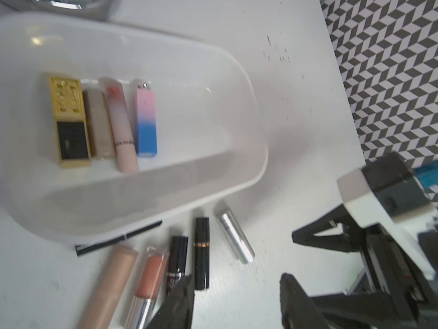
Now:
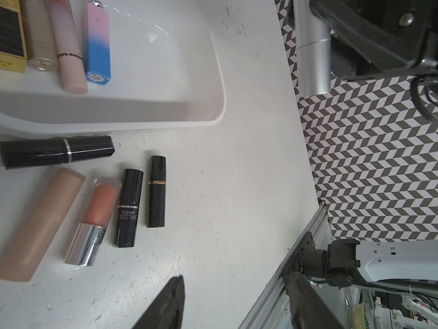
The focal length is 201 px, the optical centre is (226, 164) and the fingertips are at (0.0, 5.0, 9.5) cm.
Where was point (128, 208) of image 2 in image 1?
[174, 276]
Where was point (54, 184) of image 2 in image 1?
[112, 265]
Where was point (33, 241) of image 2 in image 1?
[97, 319]
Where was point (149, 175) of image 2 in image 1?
[194, 237]
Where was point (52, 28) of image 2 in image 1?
[110, 121]
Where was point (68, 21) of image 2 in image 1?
[122, 112]
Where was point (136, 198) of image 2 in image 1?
[182, 265]
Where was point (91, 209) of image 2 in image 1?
[143, 283]
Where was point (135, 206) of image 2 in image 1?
[181, 274]
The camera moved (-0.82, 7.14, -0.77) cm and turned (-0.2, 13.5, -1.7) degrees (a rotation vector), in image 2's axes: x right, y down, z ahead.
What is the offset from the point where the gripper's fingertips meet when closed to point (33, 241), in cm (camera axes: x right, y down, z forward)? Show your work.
In image 1: (97, 319)
Lens distortion: small
Without the rotation = (97, 319) rotated by (0.2, -13.5, 1.7) degrees = (11, 346)
Parallax in y = 346 - 241 = 105 px
Pixels from centre = 346 - 164 = 182 px
Depth = (focal length × move down - pixels from centre × move ahead) / parallax = (201 × 7.14 - 182 × (-0.77)) / 105 = (1435.14 - (-140.14)) / 105 = 1575.28 / 105 = 15.0 cm
Right of the camera ≈ -14.6 cm
Down from the camera ≈ 5.3 cm
Offset = (right, down, depth) - fingertips = (-14.6, 5.3, 15.0) - (0.0, 5.0, 9.5) = (-14.6, 0.3, 5.5) cm
If I closed now, would that point be between the fingertips? no
